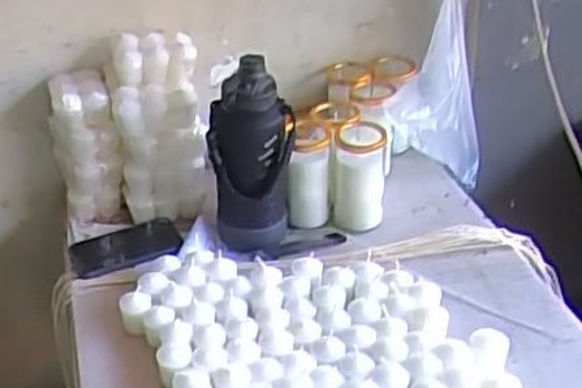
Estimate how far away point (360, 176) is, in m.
1.109
